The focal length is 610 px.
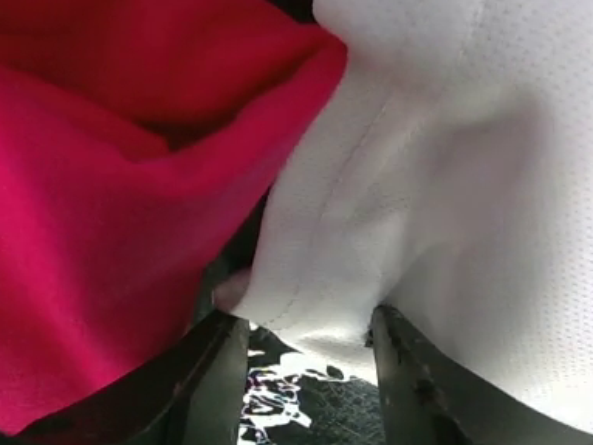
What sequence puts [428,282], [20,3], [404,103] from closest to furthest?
[20,3]
[404,103]
[428,282]

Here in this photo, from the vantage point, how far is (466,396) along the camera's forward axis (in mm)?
89

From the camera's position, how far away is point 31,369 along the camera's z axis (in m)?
0.11

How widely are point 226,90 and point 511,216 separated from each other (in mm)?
54

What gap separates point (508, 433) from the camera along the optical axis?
0.07m

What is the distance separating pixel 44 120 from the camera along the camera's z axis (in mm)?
69

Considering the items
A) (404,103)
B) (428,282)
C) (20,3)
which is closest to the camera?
(20,3)

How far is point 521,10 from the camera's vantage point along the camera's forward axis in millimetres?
85

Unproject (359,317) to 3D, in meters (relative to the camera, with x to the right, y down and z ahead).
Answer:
(0.015, 0.022, 0.142)

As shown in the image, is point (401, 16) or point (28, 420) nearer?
point (401, 16)

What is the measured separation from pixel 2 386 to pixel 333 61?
3.22 inches

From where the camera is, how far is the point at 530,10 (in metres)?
0.09

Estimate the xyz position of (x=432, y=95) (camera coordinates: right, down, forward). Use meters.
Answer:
(0.022, -0.021, 0.099)

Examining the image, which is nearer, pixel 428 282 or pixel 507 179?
pixel 507 179

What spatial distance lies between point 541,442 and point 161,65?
70 mm

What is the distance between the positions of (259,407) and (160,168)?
132 millimetres

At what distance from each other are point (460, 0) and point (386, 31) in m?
0.01

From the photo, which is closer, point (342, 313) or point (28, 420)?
point (28, 420)

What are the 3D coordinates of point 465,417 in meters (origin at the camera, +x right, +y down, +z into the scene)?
(0.023, 0.026, 0.079)

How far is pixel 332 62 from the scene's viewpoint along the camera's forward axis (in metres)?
0.09

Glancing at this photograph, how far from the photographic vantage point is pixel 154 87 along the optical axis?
3.53 inches

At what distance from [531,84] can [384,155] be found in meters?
0.03

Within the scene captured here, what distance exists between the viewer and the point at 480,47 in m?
0.09
